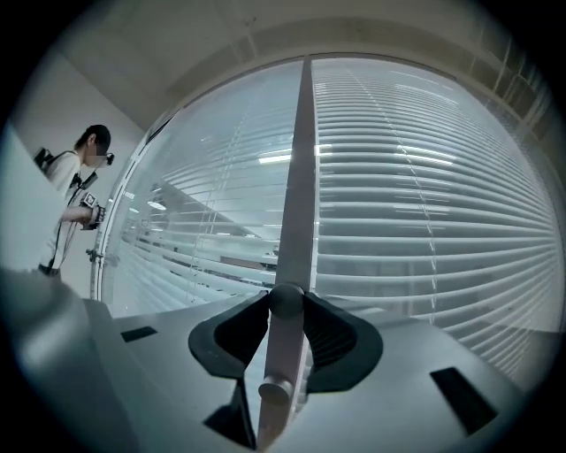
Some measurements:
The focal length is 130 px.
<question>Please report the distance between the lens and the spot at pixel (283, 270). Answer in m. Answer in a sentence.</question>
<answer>The distance between the lens and the spot at pixel (283, 270) is 0.126 m.</answer>
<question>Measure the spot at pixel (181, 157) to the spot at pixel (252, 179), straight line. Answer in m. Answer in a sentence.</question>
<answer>The vector from the spot at pixel (181, 157) to the spot at pixel (252, 179) has a length of 0.325 m.</answer>
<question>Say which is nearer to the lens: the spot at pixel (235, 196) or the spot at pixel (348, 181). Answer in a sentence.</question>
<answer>Of the spot at pixel (235, 196) and the spot at pixel (348, 181), the lower depth value goes to the spot at pixel (348, 181).</answer>
